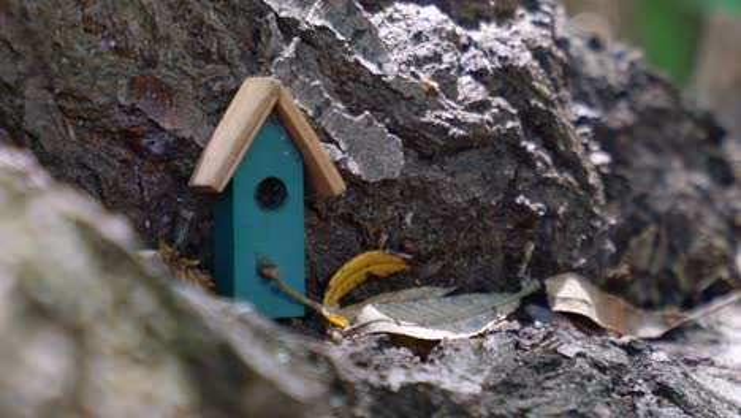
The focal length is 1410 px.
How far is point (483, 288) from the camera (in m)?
0.52
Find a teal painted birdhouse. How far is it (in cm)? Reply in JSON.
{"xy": [263, 195], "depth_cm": 46.7}
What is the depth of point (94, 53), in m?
0.45
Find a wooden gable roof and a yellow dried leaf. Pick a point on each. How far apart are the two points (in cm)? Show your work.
Wooden gable roof: at (249, 129), depth ≈ 44.0 cm
Yellow dried leaf: at (361, 273), depth ≈ 49.2 cm
Gap in the image plane ≈ 5.9 cm
Depth gap = 49.2 - 44.0 = 5.2 cm
Total distance = √(gap in the image plane² + depth gap²) = √(5.9² + 5.2²) = 7.9 cm
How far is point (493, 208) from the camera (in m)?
0.52
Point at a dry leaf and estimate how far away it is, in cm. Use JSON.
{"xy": [439, 315], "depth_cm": 48.1}
